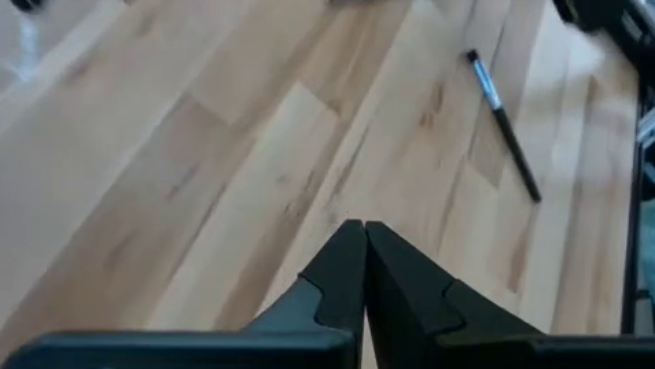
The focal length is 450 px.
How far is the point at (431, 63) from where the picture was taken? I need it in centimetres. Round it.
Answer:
33
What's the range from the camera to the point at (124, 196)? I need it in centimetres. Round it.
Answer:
20
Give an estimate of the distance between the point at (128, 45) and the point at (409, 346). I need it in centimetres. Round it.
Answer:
20
